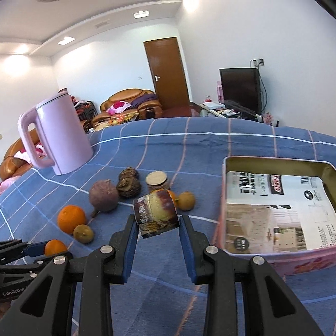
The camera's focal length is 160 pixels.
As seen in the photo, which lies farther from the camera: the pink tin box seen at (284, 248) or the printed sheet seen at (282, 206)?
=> The printed sheet
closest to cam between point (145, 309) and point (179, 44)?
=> Point (145, 309)
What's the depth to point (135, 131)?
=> About 380 mm
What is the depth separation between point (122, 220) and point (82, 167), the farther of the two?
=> About 172 mm
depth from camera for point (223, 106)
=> About 1872 mm
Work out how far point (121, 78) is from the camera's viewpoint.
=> About 3589 mm
